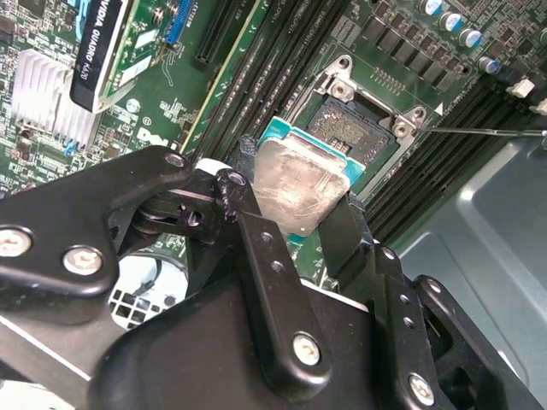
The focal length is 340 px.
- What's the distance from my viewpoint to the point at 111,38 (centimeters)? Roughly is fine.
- 12cm
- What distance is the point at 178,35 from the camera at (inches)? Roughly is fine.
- 7in
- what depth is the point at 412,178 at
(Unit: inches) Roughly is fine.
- 9in
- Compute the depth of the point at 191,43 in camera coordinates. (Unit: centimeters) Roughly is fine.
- 18cm
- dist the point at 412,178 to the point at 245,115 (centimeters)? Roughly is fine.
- 12cm
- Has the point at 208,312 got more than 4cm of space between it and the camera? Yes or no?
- Yes
